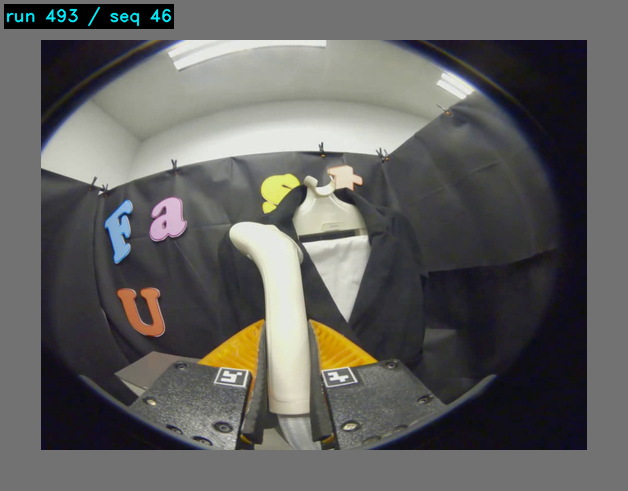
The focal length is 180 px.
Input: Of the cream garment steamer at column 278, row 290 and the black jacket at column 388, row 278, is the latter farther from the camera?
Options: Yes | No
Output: Yes
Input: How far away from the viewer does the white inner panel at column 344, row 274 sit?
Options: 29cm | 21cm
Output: 29cm
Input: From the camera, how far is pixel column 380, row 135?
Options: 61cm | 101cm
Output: 101cm
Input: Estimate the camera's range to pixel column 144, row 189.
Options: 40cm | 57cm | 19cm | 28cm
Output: 57cm
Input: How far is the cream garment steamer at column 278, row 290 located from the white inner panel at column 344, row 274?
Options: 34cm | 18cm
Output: 18cm
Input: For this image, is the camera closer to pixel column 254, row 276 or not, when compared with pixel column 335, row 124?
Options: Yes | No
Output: Yes
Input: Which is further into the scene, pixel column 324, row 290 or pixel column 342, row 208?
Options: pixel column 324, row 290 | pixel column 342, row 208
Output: pixel column 342, row 208
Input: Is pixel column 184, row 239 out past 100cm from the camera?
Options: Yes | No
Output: No
